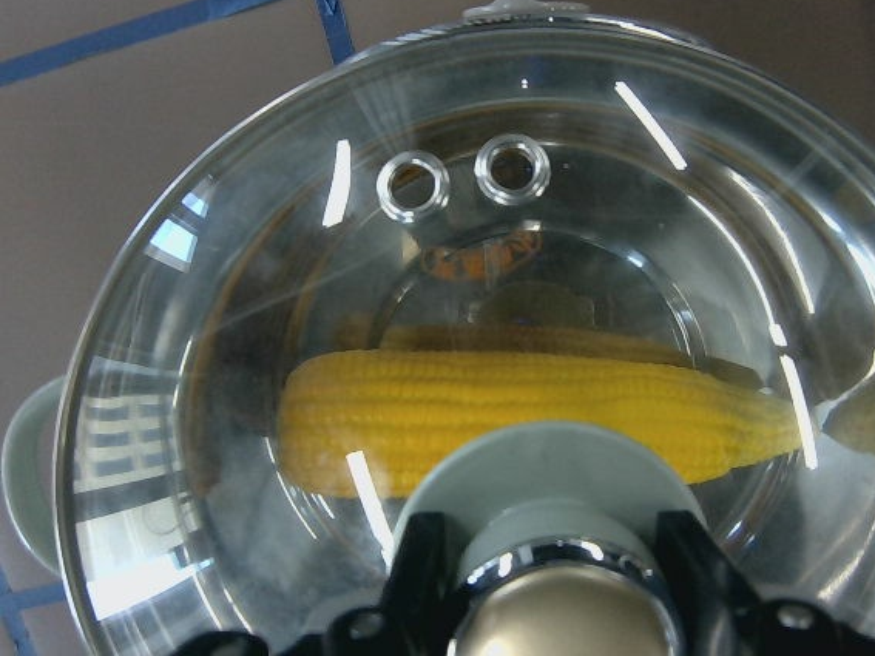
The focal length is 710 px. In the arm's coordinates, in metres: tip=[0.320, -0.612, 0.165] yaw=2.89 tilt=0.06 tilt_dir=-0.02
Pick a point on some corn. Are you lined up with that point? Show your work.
Corn: at (403, 408)
Where the gripper would land: (545, 377)
Gap right in the image ~ -0.046 m
Gap up in the image ~ 0.013 m (measured parallel to the ground, though from here the point appears below the landing spot)
Image right, in the arm's axes = (cos(yaw), sin(yaw)) = (cos(2.89), sin(2.89)) = (-0.969, 0.249)
Image up, in the arm's axes = (-sin(yaw), cos(yaw)) = (-0.249, -0.969)
Move = gap right * image right + gap up * image up = -0.046 * (-0.969, 0.249) + 0.013 * (-0.249, -0.969) = (0.041, -0.024) m
New position = tip + move = (0.320, -0.612) + (0.041, -0.024) = (0.361, -0.636) m
Length of the move = sqrt(0.041**2 + (-0.024)**2) = 0.048 m
Lined up (within 0.02 m)? 0.048 >= 0.02, so no
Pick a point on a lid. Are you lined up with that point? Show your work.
Lid: at (540, 216)
Where the gripper would land: (545, 377)
Gap right in the image ~ -0.001 m
Gap up in the image ~ 0.073 m
Image right, in the arm's axes = (cos(yaw), sin(yaw)) = (cos(2.89), sin(2.89)) = (-0.969, 0.249)
Image up, in the arm's axes = (-sin(yaw), cos(yaw)) = (-0.249, -0.969)
Move = gap right * image right + gap up * image up = -0.001 * (-0.969, 0.249) + 0.073 * (-0.249, -0.969) = (-0.017, -0.071) m
New position = tip + move = (0.320, -0.612) + (-0.017, -0.071) = (0.303, -0.683) m
Length of the move = sqrt((-0.017)**2 + (-0.071)**2) = 0.073 m
Lined up (within 0.02 m)? 0.073 >= 0.02, so no
